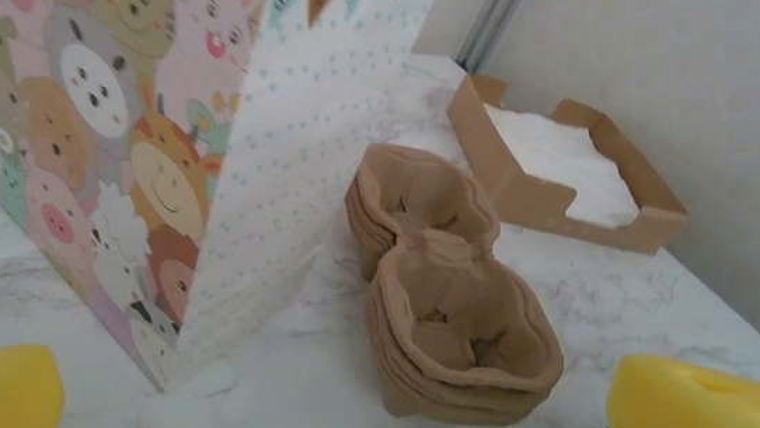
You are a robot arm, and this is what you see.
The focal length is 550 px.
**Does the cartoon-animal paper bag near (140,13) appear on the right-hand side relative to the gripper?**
No

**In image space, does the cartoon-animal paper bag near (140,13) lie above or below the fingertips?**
Above

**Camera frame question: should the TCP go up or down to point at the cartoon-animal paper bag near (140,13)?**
up

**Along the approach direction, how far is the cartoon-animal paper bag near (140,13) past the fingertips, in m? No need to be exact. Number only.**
0.14

